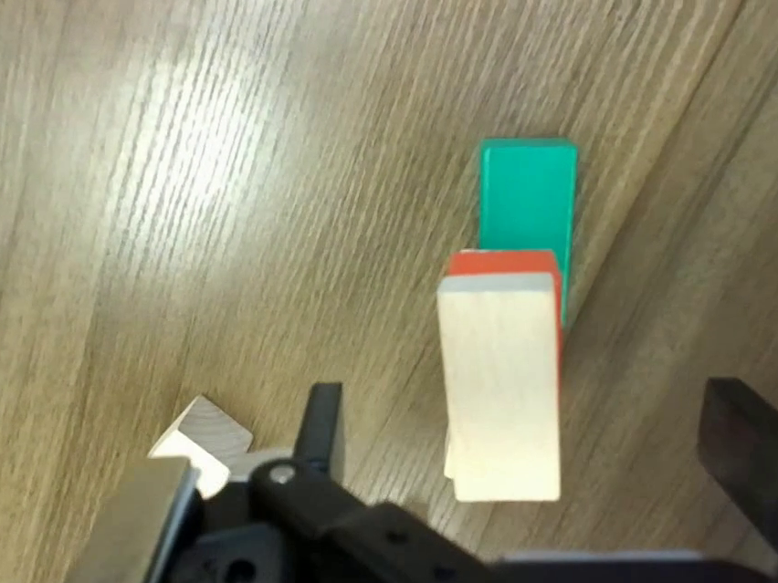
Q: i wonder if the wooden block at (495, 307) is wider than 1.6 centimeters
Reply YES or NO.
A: YES
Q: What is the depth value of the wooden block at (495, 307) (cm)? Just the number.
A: 17.7
